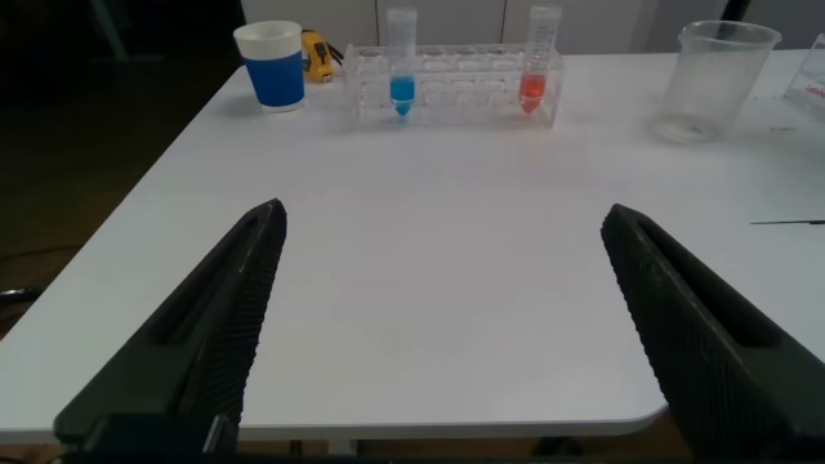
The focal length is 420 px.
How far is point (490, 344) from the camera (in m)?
0.260
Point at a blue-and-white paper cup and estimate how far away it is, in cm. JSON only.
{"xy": [267, 39], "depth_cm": 45.8}
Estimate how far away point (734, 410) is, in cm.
6.8
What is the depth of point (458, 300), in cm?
28.8
